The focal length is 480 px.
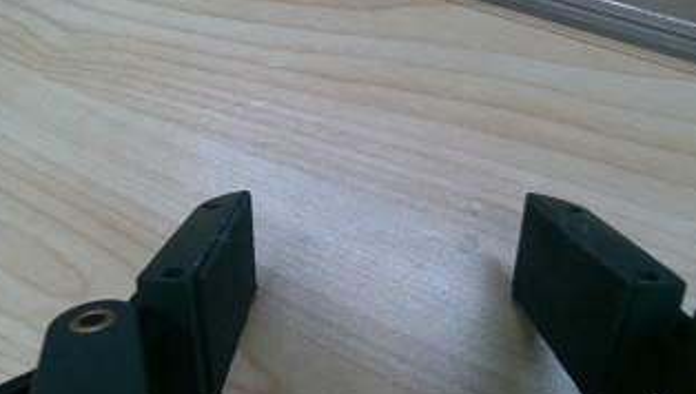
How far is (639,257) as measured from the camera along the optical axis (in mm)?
70

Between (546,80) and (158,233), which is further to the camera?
(546,80)

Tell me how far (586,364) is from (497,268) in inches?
1.58

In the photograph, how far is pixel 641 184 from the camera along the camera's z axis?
0.12 metres

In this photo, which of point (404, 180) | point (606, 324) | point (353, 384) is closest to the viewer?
point (606, 324)

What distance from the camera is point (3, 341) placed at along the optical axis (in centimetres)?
10.1

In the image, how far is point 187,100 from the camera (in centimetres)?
13.6

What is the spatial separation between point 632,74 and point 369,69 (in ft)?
0.25

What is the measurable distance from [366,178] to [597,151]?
0.06 meters

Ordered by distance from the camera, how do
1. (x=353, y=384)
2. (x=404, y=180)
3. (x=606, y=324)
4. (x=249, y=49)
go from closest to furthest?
(x=606, y=324)
(x=353, y=384)
(x=404, y=180)
(x=249, y=49)

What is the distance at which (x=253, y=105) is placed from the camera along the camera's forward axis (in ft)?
0.44

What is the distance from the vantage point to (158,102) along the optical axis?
13.5cm

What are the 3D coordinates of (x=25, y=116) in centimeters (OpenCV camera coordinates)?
(-8.9, -2.2, 13.3)

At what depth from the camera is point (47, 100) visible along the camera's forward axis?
0.445 feet

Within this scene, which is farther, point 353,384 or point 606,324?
point 353,384

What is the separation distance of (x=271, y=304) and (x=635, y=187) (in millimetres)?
96

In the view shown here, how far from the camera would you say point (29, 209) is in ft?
0.39

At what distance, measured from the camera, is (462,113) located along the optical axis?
134mm

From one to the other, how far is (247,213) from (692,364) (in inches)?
2.81

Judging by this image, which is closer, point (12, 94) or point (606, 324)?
point (606, 324)

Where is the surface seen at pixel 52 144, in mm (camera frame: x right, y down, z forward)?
(-79, -14, 128)

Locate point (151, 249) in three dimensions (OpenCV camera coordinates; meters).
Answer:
(-0.046, 0.012, 0.113)
